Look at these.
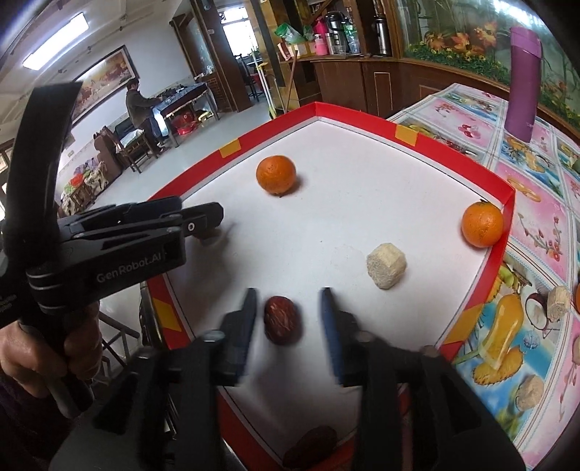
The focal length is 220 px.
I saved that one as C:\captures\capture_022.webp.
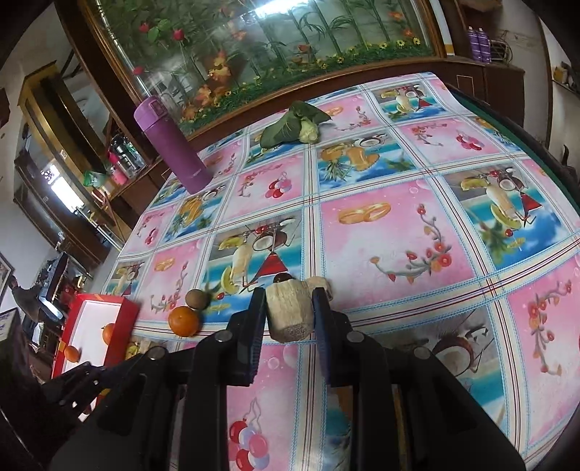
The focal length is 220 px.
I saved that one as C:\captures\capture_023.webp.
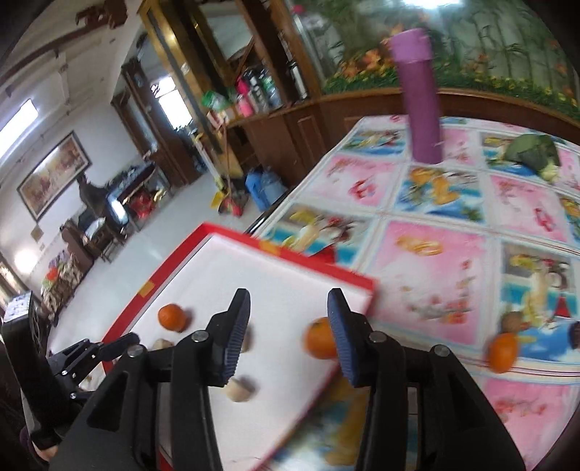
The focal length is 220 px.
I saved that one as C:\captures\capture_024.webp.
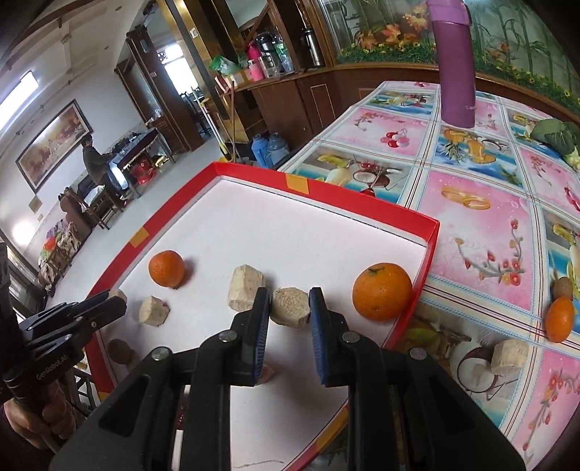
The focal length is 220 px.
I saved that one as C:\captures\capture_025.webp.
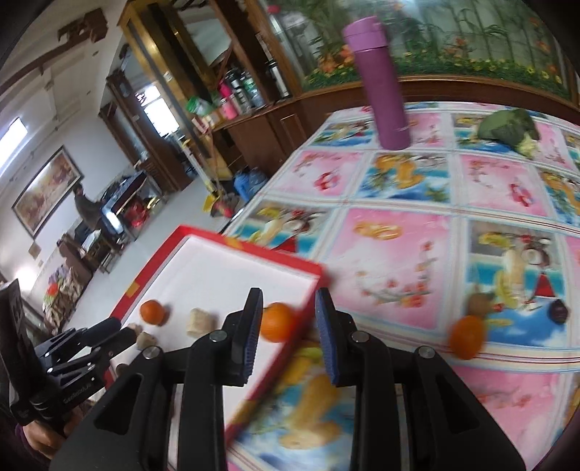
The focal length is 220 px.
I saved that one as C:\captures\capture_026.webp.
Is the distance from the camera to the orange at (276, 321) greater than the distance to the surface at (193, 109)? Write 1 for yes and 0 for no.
0

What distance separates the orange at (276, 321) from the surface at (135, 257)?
The orange at (276, 321) and the surface at (135, 257) sit about 121.8 inches from each other.

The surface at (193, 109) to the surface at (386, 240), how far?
A straight line from the surface at (193, 109) to the surface at (386, 240) would be 75.8 inches long.

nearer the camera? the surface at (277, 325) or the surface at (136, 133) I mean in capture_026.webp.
For the surface at (277, 325) versus the surface at (136, 133), closer to the camera is the surface at (277, 325).

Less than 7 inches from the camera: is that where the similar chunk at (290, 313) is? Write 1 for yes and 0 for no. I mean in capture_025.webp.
1

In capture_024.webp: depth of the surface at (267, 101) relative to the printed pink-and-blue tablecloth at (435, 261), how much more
Subtracting the depth of the printed pink-and-blue tablecloth at (435, 261) from that of the surface at (267, 101) gives 50.3 inches.

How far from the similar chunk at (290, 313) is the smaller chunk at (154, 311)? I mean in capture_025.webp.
The distance from the smaller chunk at (154, 311) to the similar chunk at (290, 313) is 4.7 inches.

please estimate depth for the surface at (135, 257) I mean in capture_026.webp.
Along the camera's viewing axis, the surface at (135, 257) is 97.8 inches out.

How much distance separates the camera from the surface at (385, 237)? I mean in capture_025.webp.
The distance from the camera to the surface at (385, 237) comes out to 6.3 inches.

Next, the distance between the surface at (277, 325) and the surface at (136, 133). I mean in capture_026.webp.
Measured point to point, the surface at (277, 325) and the surface at (136, 133) are 156.3 inches apart.

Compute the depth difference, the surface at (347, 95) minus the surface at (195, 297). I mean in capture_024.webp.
The camera's distance to the surface at (347, 95) is greater than its distance to the surface at (195, 297) by 31.7 inches.

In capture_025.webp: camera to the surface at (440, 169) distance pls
The estimated depth of the surface at (440, 169) from the camera is 7.7 inches.

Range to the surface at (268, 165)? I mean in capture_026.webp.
The surface at (268, 165) sits 64.8 inches from the camera.

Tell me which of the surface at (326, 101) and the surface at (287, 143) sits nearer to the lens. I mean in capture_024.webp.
Of the surface at (326, 101) and the surface at (287, 143), the camera is closer to the surface at (326, 101).

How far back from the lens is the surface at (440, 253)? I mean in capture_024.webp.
Measured from the camera, the surface at (440, 253) is 7.6 inches away.

